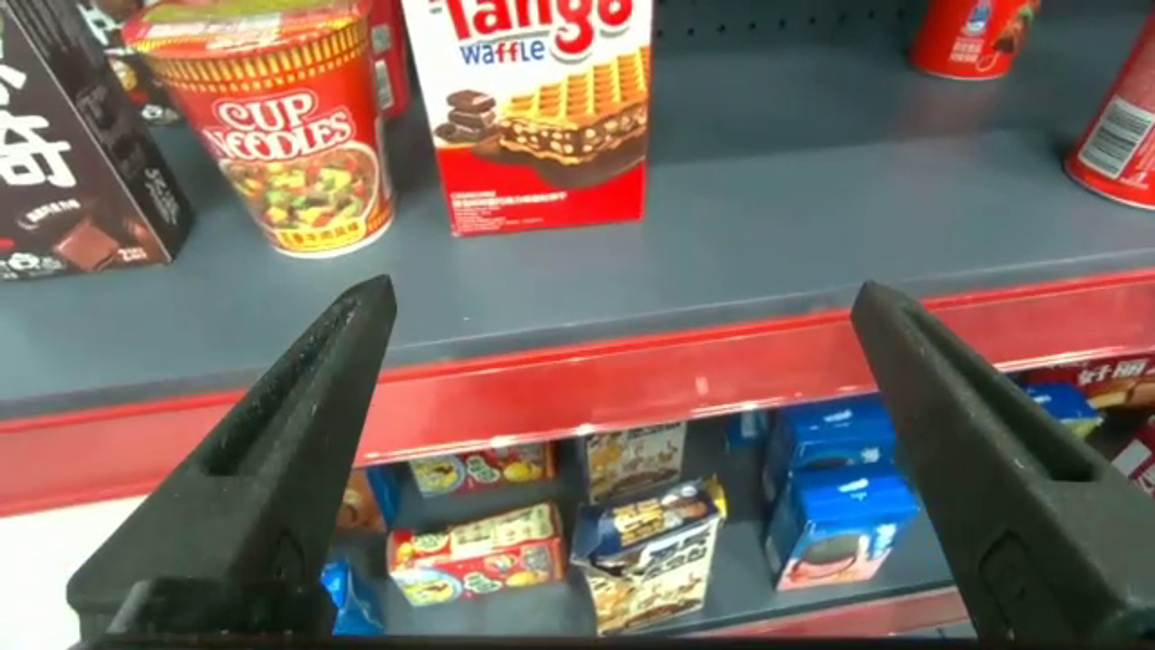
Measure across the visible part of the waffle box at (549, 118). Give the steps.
Physical size ≈ 9.8 cm
Edges: (428, 118), (648, 118)
Apparent size = 648 - 428 = 220 px
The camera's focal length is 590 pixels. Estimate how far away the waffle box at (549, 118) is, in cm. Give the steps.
Distance from the camera = focal length * physical size / apparent size = 590 * 9.8 / 220 = 26.3 cm
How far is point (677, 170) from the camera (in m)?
0.34
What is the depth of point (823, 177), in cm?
33.3
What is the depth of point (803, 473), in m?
0.54
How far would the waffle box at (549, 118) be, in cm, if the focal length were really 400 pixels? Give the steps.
Distance from the camera = focal length * physical size / apparent size = 400 * 9.8 / 220 = 17.8 cm
